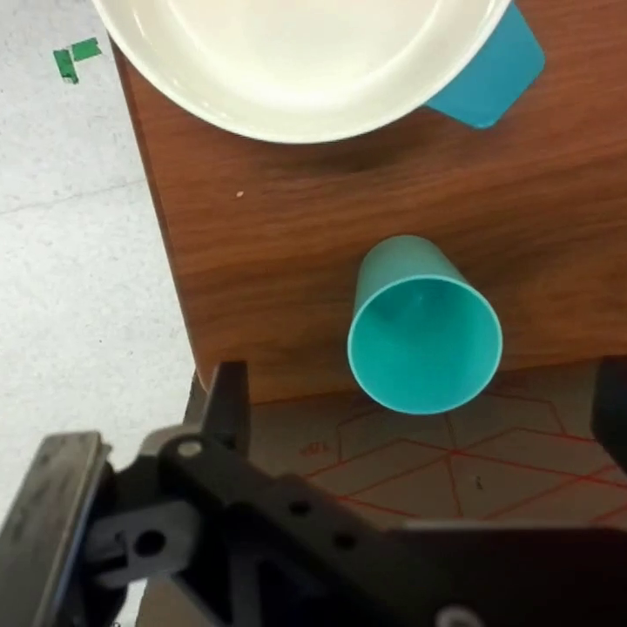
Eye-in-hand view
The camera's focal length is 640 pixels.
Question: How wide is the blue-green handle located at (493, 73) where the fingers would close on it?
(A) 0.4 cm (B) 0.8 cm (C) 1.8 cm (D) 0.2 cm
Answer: (C) 1.8 cm

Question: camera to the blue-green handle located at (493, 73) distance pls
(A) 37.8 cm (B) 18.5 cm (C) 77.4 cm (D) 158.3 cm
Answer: (B) 18.5 cm

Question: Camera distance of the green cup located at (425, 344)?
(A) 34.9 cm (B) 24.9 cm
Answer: (B) 24.9 cm

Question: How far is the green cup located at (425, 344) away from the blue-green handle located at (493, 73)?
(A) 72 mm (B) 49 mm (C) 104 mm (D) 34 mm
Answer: (C) 104 mm

